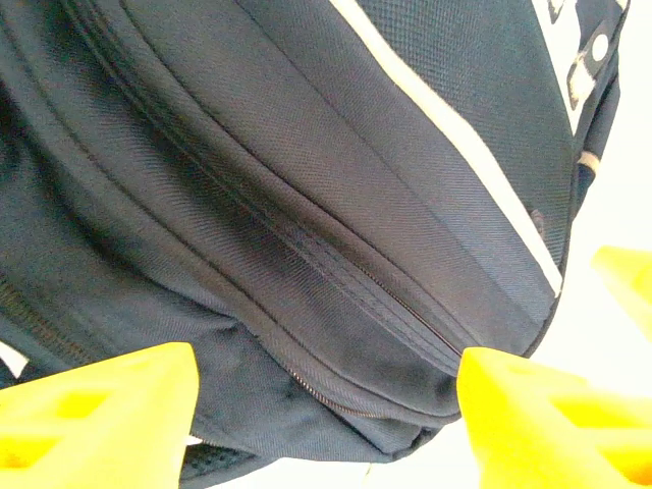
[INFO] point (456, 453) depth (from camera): 12.6 in
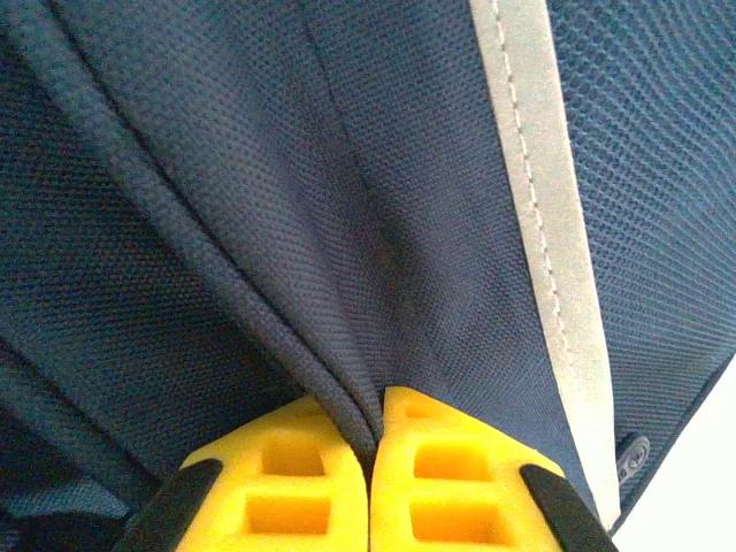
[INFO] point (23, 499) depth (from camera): 3.4 in
